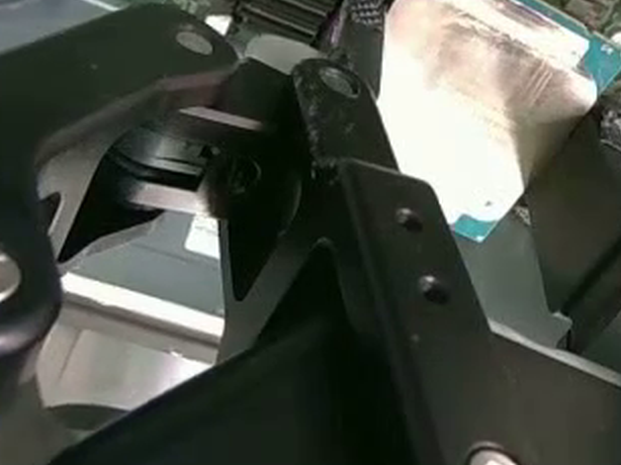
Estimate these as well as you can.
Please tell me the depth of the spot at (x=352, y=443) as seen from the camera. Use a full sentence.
In camera coordinates, the spot at (x=352, y=443) has a depth of 2.8 in.

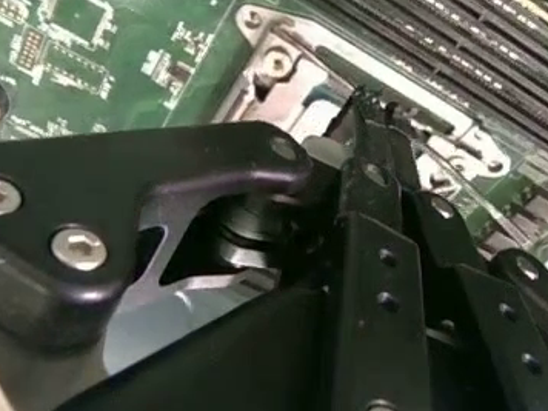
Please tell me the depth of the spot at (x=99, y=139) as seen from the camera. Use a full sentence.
In camera coordinates, the spot at (x=99, y=139) has a depth of 3.5 in.

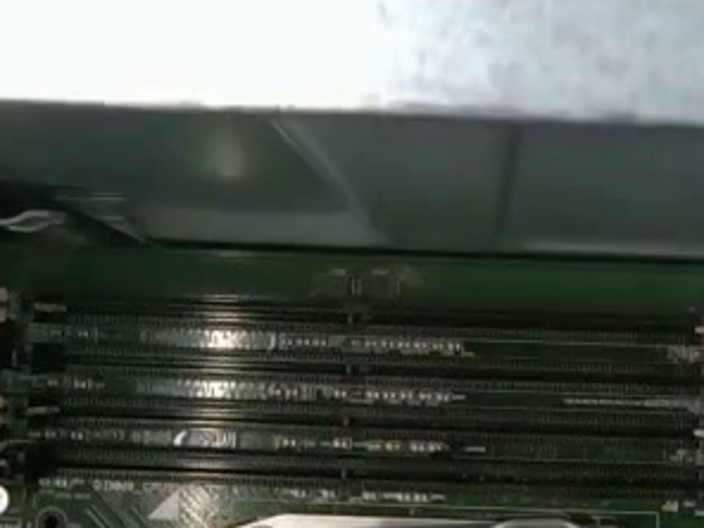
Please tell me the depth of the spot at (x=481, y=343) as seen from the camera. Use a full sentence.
In camera coordinates, the spot at (x=481, y=343) has a depth of 7.4 in.

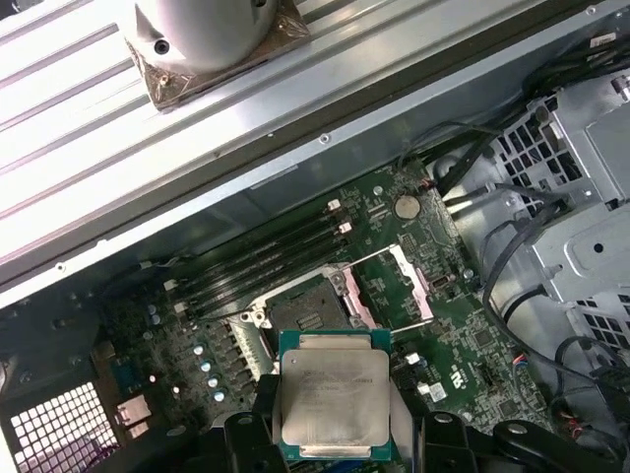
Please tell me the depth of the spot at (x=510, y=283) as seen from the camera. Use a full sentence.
In camera coordinates, the spot at (x=510, y=283) has a depth of 13.0 in.

